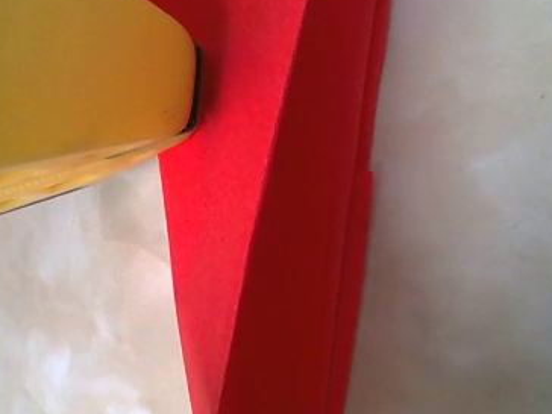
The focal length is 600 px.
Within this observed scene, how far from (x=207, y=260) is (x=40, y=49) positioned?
0.040 meters

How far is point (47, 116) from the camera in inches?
2.75

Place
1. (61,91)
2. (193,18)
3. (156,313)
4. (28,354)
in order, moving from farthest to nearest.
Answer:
(28,354)
(156,313)
(193,18)
(61,91)

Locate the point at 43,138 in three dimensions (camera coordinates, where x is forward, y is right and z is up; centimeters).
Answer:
(7.0, -2.8, 0.8)

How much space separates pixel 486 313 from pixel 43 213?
4.40 inches

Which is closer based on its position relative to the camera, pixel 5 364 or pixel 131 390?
pixel 131 390

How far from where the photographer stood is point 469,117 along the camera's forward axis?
0.081 metres

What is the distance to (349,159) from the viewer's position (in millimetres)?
85

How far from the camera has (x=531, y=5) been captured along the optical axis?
0.254 feet

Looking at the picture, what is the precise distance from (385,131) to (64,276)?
0.090 metres

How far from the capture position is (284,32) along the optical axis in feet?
0.277

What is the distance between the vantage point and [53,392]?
0.143 metres

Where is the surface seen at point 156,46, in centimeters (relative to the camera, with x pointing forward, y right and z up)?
(8.0, -1.6, 2.2)

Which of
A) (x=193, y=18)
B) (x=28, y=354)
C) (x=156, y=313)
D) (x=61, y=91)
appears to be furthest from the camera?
(x=28, y=354)

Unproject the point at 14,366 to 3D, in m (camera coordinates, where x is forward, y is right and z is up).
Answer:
(0.156, -0.073, -0.044)

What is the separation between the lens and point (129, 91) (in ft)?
0.256

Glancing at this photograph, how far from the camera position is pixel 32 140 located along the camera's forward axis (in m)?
0.069

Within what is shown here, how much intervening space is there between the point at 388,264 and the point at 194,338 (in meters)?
0.034

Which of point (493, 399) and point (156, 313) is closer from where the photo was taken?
point (493, 399)

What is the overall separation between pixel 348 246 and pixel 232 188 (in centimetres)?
1.9

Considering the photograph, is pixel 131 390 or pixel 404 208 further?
pixel 131 390

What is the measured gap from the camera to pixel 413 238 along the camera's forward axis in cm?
8.5

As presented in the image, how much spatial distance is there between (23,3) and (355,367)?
0.218 feet
